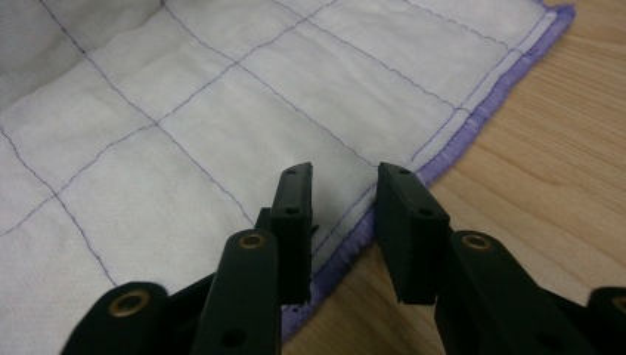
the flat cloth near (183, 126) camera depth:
13.5 cm
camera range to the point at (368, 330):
9.5 cm
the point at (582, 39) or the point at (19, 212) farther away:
the point at (582, 39)
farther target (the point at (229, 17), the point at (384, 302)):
the point at (229, 17)
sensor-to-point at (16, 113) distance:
14.5 cm
